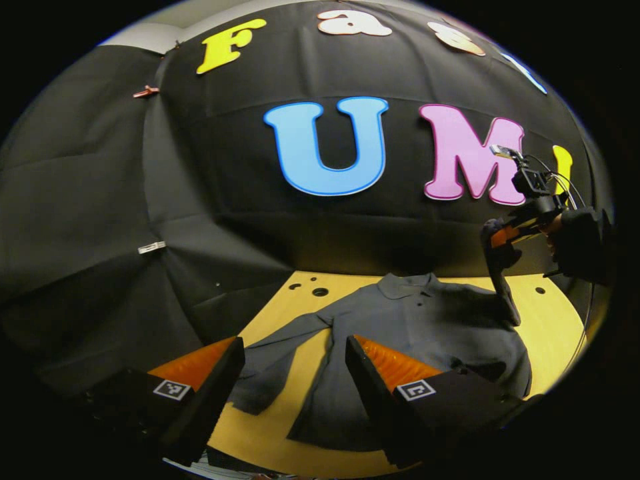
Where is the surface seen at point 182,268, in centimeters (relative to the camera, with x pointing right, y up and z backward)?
(-47.6, -11.2, -62.4)

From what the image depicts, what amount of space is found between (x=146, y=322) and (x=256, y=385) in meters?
0.50

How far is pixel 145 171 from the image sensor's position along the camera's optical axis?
0.48 m

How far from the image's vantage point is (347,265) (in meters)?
0.72

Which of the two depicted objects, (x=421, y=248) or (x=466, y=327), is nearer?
(x=466, y=327)

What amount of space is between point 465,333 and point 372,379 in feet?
1.48

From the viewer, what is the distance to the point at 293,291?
0.68 meters

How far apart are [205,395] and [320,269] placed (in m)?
0.71

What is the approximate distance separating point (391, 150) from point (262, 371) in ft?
2.10

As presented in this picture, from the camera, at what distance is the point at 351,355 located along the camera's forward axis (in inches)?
5.28

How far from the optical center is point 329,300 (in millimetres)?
622

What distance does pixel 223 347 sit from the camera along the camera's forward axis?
12.0 cm

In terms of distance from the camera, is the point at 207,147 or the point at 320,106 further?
the point at 207,147

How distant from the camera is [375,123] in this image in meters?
0.45

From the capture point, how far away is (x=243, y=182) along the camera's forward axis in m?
0.60

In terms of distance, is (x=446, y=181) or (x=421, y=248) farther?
(x=421, y=248)

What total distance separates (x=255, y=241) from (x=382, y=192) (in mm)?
461

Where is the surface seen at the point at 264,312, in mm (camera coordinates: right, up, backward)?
(-159, -240, -573)

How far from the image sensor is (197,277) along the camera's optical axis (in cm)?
65.8

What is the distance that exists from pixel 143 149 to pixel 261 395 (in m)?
0.84

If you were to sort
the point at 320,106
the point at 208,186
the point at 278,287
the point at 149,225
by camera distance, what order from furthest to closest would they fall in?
the point at 278,287, the point at 208,186, the point at 149,225, the point at 320,106

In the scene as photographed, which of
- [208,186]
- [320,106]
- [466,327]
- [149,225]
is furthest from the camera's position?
[208,186]

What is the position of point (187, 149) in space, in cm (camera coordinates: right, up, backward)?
(-43.8, 35.9, -55.9)
